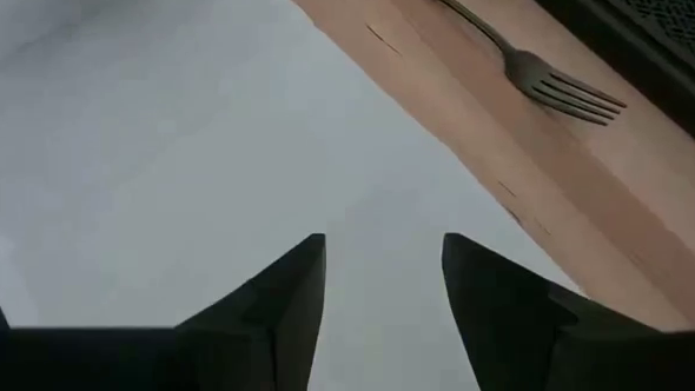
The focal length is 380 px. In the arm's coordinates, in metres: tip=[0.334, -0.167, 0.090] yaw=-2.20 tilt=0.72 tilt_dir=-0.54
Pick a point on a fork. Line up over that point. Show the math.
Fork: at (555, 90)
Going straight down, the gripper lands at: (380, 281)
Error right in the picture ≈ 0.105 m
Error up in the picture ≈ 0.107 m
Picture right, in the arm's axes = (cos(yaw), sin(yaw)) = (cos(-2.20), sin(-2.20)) = (-0.589, -0.808)
Picture up, in the arm's axes = (-sin(yaw), cos(yaw)) = (0.808, -0.589)
Move = error right × picture right + error up × picture up = 0.105 × (-0.589, -0.808) + 0.107 × (0.808, -0.589) = (0.025, -0.148) m
New position = tip + move = (0.334, -0.167) + (0.025, -0.148) = (0.359, -0.315) m
Length of the move = √(0.025² + (-0.148)²) = 0.150 m
Lined up before the move (within 0.02 m)? 0.150 ≥ 0.02, so no
